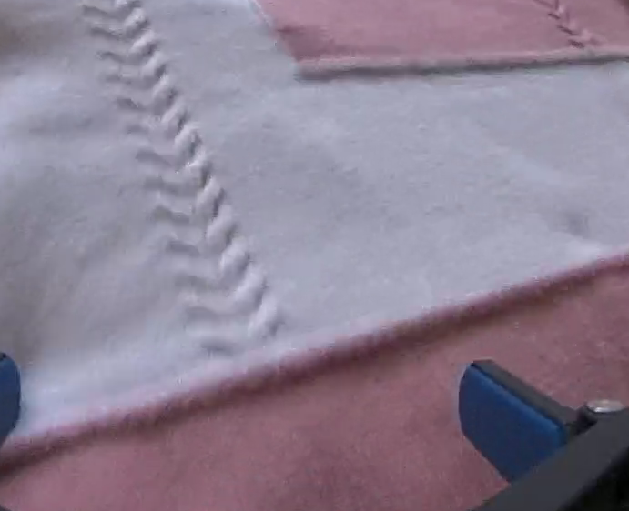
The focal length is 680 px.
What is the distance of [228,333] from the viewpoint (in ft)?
0.523

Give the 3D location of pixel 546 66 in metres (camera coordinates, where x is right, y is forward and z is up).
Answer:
(0.106, 0.284, 0.082)

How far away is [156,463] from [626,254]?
0.575ft

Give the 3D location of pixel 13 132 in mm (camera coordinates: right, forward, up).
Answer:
(-84, 174, 34)

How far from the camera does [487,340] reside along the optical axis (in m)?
0.182

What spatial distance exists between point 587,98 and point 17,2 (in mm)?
237

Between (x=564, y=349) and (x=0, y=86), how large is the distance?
0.184 m

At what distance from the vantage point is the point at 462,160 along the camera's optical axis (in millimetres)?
225

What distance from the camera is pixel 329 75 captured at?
22.9 cm

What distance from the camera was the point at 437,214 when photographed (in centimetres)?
20.5

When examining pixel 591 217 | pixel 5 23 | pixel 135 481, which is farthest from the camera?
pixel 591 217

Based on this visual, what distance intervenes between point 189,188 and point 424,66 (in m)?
0.116

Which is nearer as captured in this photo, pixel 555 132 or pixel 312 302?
pixel 312 302

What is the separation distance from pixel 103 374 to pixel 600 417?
101mm

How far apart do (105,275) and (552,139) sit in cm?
17.8

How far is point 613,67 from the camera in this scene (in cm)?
30.9

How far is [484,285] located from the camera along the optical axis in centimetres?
19.4

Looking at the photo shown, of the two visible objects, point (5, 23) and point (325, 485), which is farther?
point (5, 23)

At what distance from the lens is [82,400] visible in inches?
5.39

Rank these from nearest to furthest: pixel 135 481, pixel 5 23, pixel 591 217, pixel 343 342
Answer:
pixel 135 481 < pixel 343 342 < pixel 5 23 < pixel 591 217

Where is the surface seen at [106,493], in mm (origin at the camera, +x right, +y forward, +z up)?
(-41, 128, -49)

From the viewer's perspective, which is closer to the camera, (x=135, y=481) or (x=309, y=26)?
(x=135, y=481)

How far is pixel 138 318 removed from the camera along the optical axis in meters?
0.154
